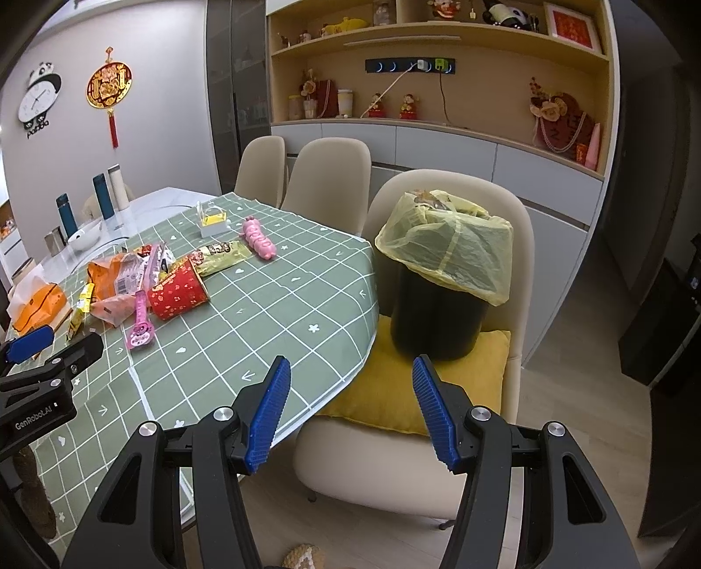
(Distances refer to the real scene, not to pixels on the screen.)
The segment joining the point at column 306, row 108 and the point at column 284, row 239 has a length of 124.6cm.
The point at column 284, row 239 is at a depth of 51.4cm.
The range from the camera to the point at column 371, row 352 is 55.8cm.
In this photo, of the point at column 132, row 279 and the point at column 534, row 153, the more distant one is the point at column 534, row 153.
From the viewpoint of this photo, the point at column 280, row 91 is 123.2cm away.
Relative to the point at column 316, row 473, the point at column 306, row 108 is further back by 80.1cm.
